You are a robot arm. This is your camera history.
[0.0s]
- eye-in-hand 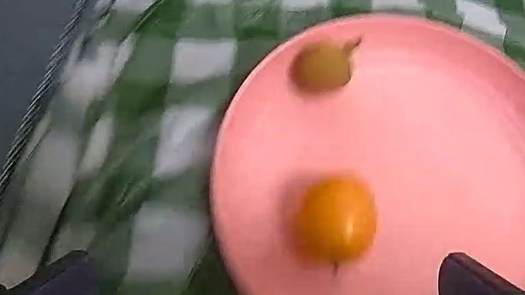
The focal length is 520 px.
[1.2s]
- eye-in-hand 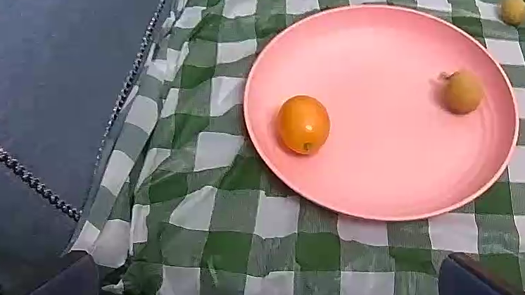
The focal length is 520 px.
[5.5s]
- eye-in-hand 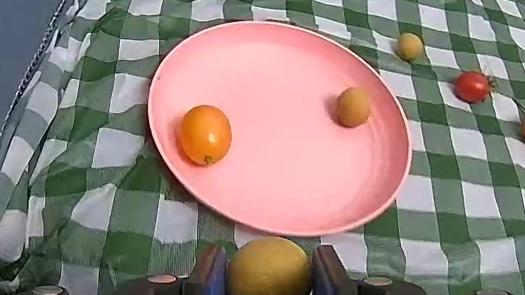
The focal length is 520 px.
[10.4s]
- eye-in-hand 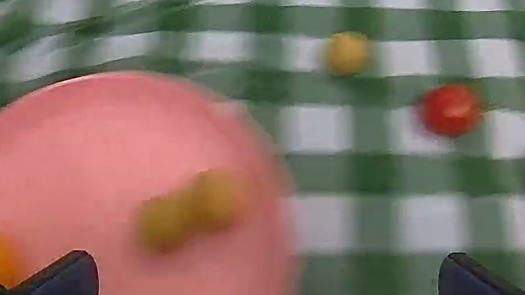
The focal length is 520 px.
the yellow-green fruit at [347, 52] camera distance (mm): 317
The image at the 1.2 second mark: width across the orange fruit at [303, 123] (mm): 38
